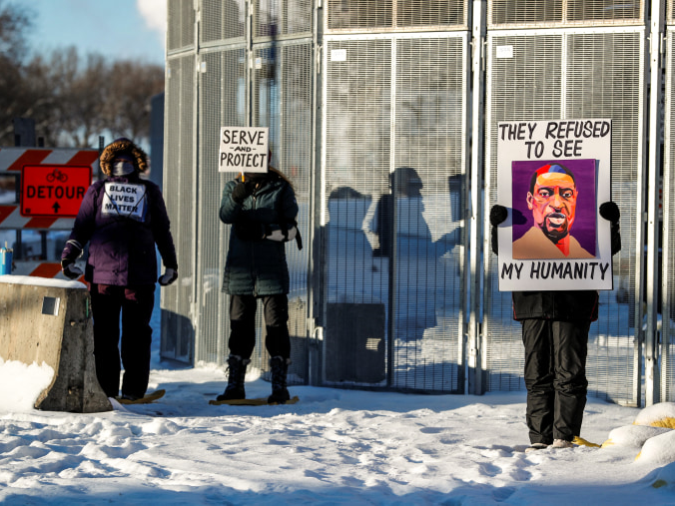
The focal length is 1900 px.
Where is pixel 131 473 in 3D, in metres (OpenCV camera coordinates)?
(-1.08, 1.16, 10.01)

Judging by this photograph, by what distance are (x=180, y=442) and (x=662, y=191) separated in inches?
228

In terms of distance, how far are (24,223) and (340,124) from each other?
3014 mm

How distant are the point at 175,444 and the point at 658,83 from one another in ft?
20.0

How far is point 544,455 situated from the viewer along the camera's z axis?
34.9 ft

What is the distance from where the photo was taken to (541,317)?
11362 mm

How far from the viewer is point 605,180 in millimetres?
11688

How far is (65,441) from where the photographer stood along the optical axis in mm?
11414

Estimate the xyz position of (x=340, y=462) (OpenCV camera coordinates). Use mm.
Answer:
(20, 1183, 10750)

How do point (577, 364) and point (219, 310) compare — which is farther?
point (219, 310)

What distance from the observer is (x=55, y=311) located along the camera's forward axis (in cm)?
1316

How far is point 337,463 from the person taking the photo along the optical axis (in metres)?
10.7

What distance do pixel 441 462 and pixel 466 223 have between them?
19.2 feet

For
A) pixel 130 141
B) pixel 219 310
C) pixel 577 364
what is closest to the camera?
pixel 577 364

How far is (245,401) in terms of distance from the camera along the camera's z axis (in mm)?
15090

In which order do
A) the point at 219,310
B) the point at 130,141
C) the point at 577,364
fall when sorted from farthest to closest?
1. the point at 219,310
2. the point at 130,141
3. the point at 577,364

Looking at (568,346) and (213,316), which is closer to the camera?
(568,346)

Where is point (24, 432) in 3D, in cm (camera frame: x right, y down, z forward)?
(-192, 110, 1170)

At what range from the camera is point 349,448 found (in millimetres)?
11625

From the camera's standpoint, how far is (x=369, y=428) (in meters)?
13.1

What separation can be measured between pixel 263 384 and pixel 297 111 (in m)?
2.49

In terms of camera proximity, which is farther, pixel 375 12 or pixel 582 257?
pixel 375 12

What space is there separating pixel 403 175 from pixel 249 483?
24.2ft
